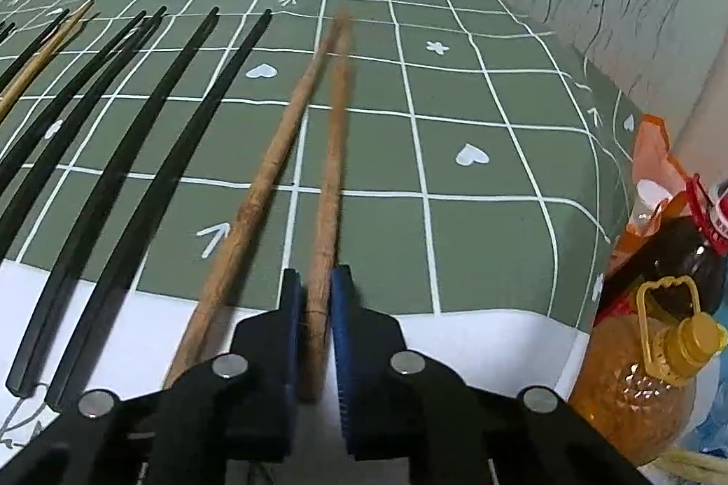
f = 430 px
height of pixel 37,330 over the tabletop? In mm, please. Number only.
0

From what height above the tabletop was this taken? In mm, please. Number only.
115

